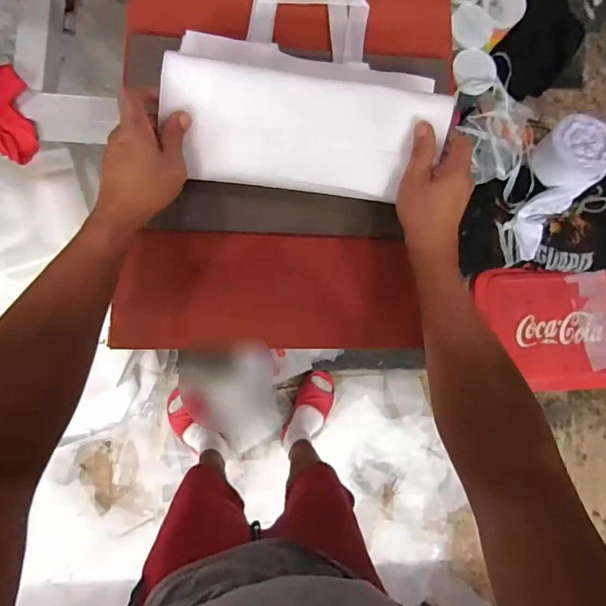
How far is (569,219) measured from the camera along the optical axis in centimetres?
96.8

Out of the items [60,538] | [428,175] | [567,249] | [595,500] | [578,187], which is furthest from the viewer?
[595,500]

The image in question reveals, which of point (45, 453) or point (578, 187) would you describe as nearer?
point (45, 453)

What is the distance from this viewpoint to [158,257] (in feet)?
1.522

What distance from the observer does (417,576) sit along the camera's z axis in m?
1.385

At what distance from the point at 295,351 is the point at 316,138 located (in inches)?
18.81

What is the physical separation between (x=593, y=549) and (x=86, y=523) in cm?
139.6

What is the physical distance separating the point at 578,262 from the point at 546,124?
0.349 meters

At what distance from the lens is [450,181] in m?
0.403

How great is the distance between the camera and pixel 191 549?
673 mm

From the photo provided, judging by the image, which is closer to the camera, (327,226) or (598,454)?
(327,226)

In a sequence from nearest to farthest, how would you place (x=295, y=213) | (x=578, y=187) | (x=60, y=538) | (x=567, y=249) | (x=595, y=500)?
(x=295, y=213) < (x=578, y=187) < (x=567, y=249) < (x=60, y=538) < (x=595, y=500)

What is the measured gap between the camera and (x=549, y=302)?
3.394ft

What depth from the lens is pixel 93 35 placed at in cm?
90.7

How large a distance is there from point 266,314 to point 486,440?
0.905 feet

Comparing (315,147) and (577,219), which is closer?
(315,147)

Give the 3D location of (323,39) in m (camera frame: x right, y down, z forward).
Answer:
(0.025, -0.326, 0.487)

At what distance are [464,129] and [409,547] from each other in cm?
129.0

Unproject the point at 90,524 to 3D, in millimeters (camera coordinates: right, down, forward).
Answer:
(-630, 655, 1304)

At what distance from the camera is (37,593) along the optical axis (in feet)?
4.135

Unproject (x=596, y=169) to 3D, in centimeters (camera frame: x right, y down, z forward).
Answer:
(63.0, -28.8, 84.8)

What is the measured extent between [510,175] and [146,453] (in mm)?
1298

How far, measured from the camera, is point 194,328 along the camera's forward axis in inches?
19.68
